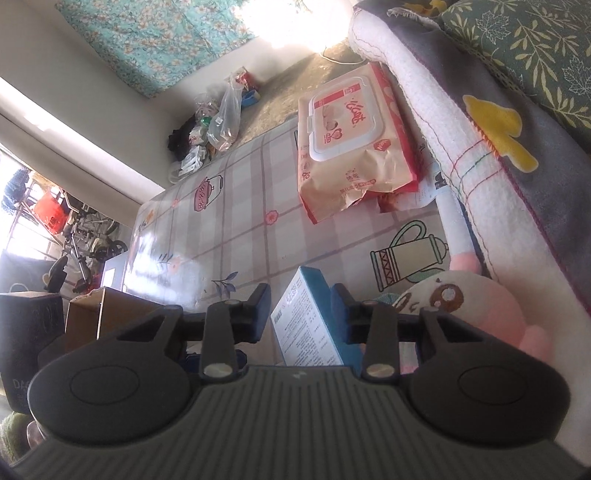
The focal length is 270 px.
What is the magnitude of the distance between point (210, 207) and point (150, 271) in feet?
0.58

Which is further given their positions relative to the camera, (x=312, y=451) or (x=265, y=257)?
(x=265, y=257)

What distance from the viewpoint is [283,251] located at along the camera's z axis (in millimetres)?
286

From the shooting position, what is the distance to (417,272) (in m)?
0.20

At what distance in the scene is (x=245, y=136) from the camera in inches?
53.32

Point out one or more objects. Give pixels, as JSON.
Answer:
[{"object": "brown carton", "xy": [100, 314]}, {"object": "pink plush toy", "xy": [480, 307]}]

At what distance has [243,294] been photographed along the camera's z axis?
0.29 metres

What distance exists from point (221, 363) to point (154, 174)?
1.91m

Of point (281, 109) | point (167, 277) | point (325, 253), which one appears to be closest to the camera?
point (325, 253)

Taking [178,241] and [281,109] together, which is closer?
[178,241]

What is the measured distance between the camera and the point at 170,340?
0.222 feet

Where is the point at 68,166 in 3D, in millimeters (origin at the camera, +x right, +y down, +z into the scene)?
(-1637, -461, 1384)

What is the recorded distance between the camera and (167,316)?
0.261ft

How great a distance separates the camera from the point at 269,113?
131.6 centimetres

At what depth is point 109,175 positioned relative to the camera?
1567mm

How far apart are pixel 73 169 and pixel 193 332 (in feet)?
6.96

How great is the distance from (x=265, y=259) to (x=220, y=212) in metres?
0.12

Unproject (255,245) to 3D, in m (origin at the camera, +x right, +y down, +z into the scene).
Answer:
(-0.053, 0.015, 0.313)
